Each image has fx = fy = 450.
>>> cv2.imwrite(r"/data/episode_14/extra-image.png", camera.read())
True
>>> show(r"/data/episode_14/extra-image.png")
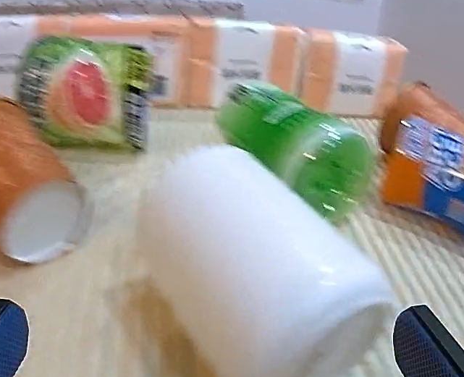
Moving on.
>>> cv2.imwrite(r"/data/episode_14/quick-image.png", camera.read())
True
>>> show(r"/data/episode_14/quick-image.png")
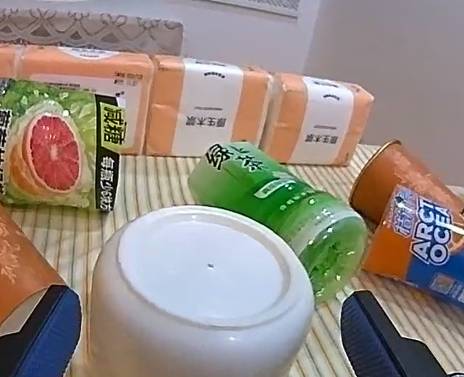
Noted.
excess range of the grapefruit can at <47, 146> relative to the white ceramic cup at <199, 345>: 5.5 inches.
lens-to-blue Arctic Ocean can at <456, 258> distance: 10.4 inches.
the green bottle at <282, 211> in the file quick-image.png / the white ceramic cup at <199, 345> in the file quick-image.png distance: 5.8 inches.
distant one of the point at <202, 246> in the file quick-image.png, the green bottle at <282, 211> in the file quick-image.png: The green bottle at <282, 211> in the file quick-image.png.
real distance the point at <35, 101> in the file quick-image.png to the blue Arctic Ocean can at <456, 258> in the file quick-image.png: 11.3 inches.
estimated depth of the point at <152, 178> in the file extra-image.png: 12.2 inches.
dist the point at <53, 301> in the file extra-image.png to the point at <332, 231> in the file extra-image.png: 5.3 inches.
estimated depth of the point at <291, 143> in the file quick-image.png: 16.8 inches.
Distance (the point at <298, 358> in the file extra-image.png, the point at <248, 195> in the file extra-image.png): 2.5 inches.
